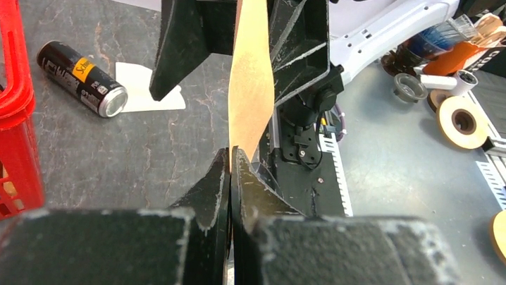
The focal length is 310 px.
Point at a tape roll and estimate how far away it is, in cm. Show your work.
Position in the image: (461, 118)
Endpoints: (442, 102), (482, 143)
Span in pixels = sqrt((482 - 442)**2 + (143 - 102)**2) = 57 px
Physical span ~ 11.9 cm
Depth = focal length * physical span / span in pixels = 310 * 11.9 / 57 = 64.7 cm
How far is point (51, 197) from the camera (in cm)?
39.3
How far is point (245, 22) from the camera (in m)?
0.122
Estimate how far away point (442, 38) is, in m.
0.672
